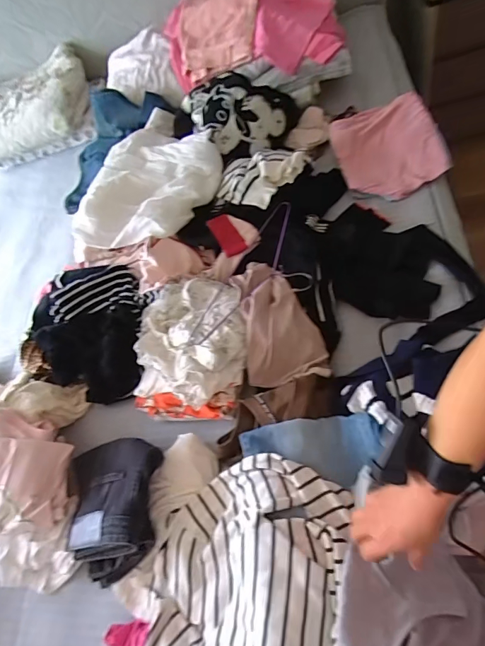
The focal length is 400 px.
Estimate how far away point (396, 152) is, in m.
0.913
